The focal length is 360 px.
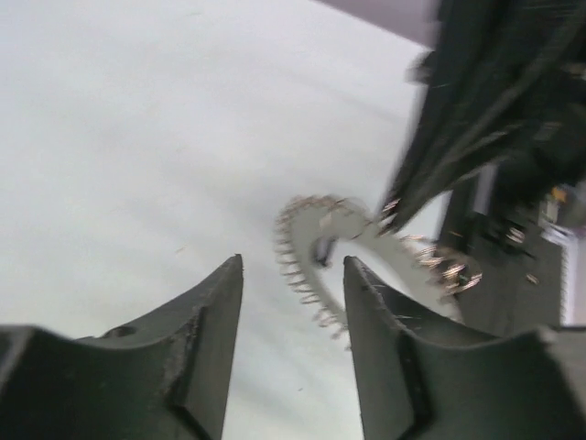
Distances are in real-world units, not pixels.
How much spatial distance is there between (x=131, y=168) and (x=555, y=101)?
399 mm

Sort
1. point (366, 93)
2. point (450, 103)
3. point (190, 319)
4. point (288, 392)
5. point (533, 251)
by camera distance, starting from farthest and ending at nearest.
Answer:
point (366, 93) → point (533, 251) → point (288, 392) → point (450, 103) → point (190, 319)

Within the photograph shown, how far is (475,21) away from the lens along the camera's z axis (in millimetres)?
137

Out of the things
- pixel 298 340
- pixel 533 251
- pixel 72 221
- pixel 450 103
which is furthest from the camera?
pixel 533 251

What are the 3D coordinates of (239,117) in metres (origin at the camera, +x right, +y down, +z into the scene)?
(-0.076, -0.140, 0.477)

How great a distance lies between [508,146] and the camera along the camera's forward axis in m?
0.178

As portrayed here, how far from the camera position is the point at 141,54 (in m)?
0.507

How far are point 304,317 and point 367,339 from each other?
26.6 cm

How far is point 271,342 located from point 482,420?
0.312 metres

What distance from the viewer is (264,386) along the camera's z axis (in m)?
0.322

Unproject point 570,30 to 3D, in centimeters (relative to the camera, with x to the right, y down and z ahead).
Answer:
(10.1, -7.1, 13.1)

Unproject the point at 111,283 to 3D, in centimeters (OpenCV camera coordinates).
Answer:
(-18.0, 5.9, 34.6)

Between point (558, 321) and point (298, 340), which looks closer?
point (298, 340)

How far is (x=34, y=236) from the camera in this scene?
1.168 feet

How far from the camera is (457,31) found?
0.467 feet

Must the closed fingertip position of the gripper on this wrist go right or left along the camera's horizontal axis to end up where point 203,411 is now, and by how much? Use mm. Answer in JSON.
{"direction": "left", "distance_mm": 21}

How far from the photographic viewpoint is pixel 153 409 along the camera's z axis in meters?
0.062

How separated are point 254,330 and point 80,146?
0.973 ft

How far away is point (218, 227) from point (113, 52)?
1.041 feet

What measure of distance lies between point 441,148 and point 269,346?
253mm

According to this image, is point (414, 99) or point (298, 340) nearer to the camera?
point (298, 340)

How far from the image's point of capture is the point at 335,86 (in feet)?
1.764

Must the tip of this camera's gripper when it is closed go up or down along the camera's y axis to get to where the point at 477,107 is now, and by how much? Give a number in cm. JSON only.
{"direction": "up", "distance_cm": 6.5}

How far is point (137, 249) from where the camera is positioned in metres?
0.366

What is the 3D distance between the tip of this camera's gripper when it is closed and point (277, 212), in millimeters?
266

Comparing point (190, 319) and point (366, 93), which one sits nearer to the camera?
point (190, 319)

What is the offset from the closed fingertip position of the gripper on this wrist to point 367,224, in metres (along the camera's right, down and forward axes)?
(0.040, -0.017, 0.040)
